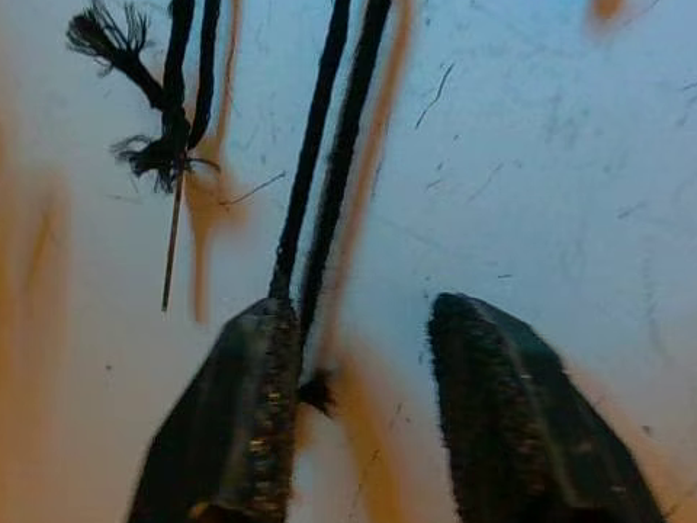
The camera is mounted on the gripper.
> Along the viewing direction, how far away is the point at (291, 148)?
128 millimetres
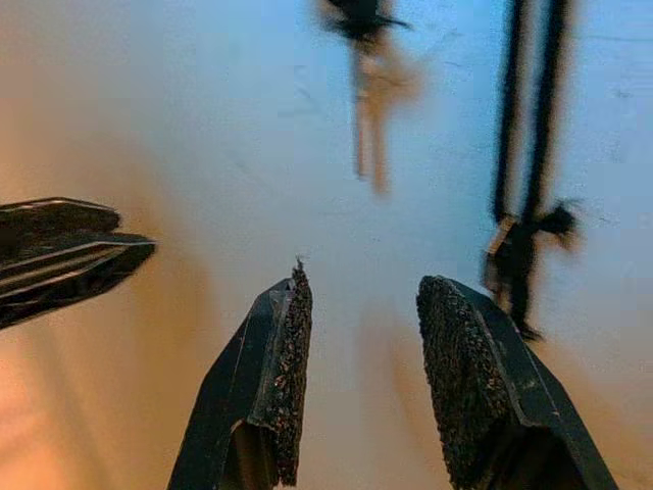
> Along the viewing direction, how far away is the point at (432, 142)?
120 millimetres
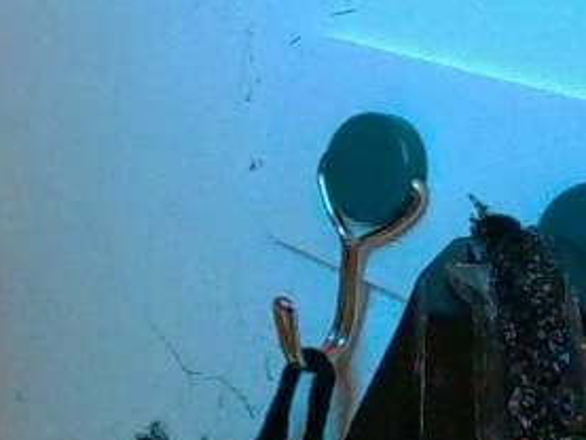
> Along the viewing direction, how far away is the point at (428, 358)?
83 millimetres
